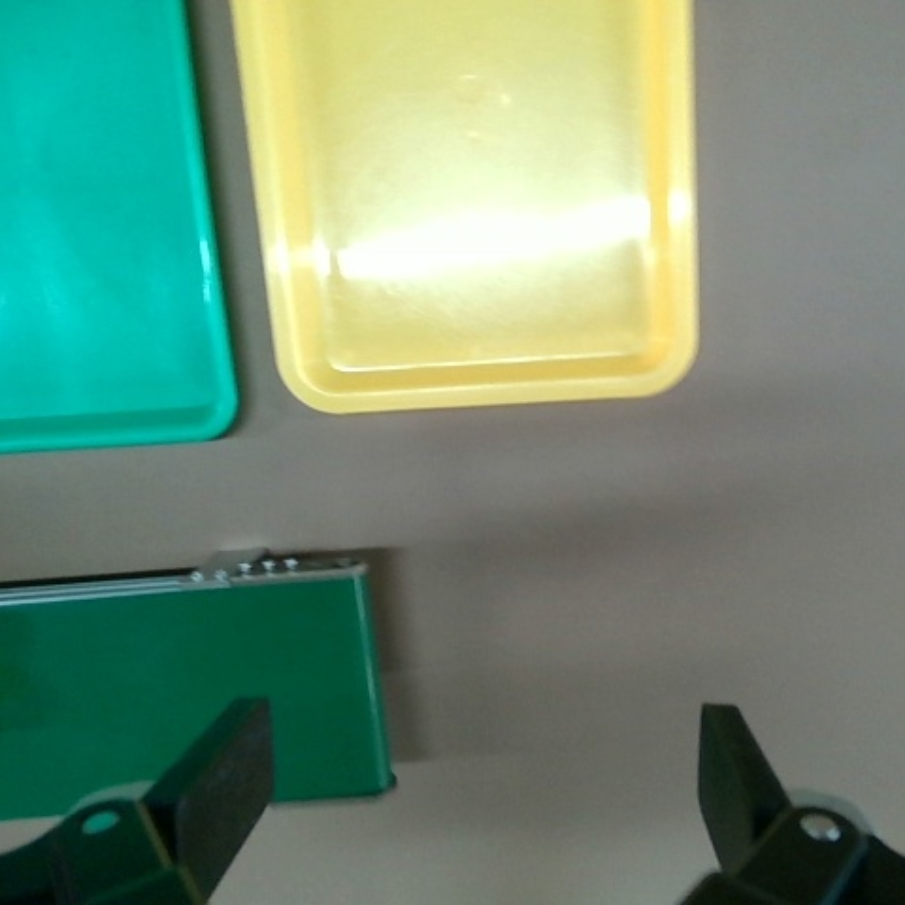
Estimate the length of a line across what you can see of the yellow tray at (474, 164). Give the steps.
Real span: about 26.4 cm
Opposite edges: (259, 207), (693, 197)
Span in the image = sqrt((693 - 259)^2 + (207 - 197)^2) = 434 px
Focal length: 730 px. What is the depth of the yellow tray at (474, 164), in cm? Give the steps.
Depth = focal length * real span / span in the image = 730 * 26.4 / 434 = 44.4 cm
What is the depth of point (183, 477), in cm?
50.2
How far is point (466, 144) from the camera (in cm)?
46.0
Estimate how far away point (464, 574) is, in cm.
51.6
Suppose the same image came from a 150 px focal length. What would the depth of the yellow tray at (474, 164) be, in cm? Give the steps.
Depth = focal length * real span / span in the image = 150 * 26.4 / 434 = 9.1 cm
